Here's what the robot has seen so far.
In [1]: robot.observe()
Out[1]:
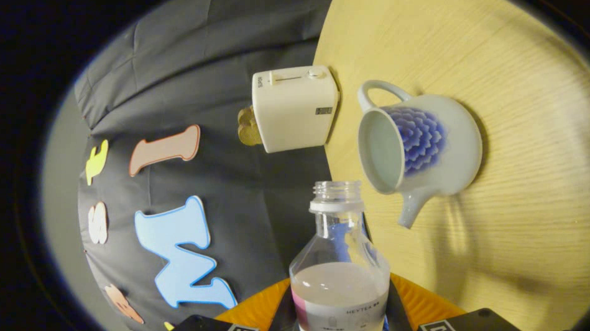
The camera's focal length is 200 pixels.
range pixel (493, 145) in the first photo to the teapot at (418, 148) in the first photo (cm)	6
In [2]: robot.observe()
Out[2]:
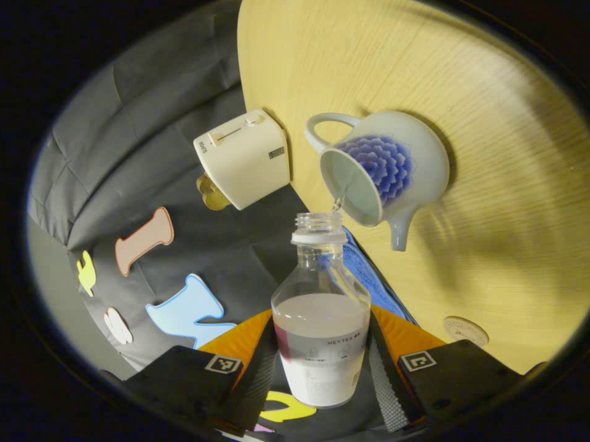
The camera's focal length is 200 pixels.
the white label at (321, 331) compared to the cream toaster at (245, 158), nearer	white label
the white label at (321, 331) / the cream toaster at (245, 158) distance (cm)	33
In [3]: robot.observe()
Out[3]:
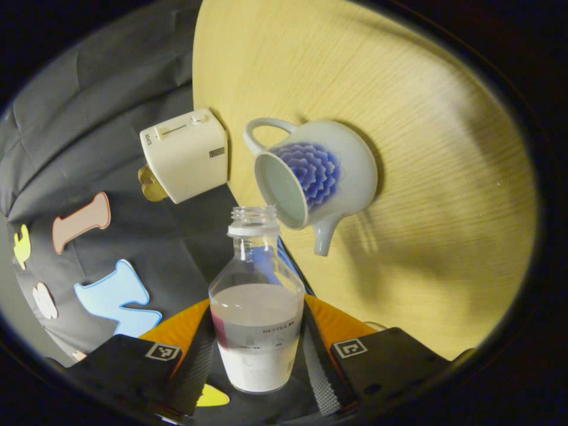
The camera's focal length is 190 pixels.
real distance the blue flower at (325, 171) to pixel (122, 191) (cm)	64
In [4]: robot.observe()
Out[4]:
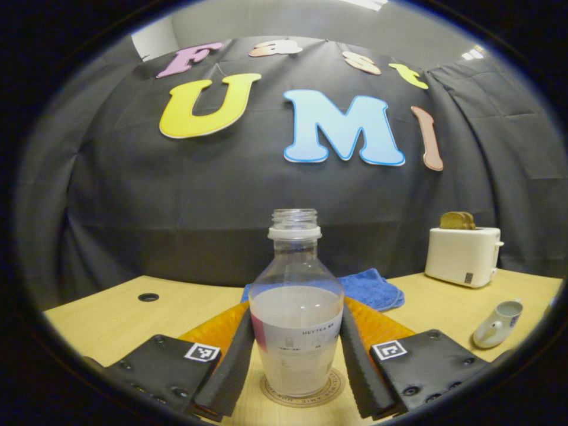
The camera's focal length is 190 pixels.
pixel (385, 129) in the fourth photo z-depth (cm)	51
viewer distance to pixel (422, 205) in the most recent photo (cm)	51
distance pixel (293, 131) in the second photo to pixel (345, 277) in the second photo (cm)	28
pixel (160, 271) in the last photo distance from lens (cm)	46
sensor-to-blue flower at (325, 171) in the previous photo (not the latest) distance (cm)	9
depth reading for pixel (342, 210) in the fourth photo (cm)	49
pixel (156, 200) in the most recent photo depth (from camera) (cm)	46
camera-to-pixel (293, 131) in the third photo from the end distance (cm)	29
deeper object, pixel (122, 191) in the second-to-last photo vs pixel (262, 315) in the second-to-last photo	pixel (122, 191) in the second-to-last photo
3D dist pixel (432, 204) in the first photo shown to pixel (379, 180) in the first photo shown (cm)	8
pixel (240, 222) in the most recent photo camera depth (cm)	47
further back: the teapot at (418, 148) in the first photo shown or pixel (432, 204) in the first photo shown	pixel (432, 204) in the first photo shown
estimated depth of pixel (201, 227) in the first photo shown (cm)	49
